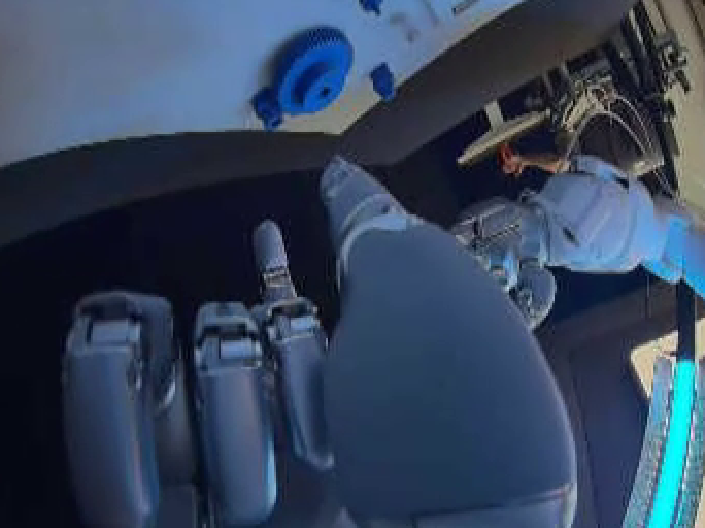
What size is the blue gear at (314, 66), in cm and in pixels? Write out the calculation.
Physical size ~ 4.9 cm
Edges: (314, 29), (314, 112)
Apparent size = 112 - 29 = 83 px
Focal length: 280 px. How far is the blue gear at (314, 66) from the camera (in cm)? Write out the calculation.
Depth = focal length * physical size / apparent size = 280 * 4.9 / 83 = 16.5 cm
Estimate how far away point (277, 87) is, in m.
0.168
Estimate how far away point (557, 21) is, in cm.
24.3
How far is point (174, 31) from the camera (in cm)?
9.8
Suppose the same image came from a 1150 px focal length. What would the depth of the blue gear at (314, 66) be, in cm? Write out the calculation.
Depth = focal length * physical size / apparent size = 1150 * 4.9 / 83 = 67.9 cm
